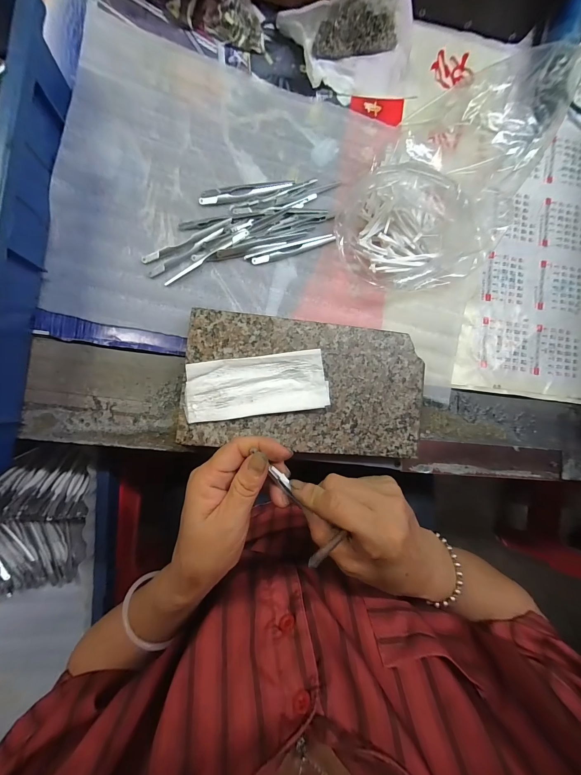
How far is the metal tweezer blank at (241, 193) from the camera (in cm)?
32.0
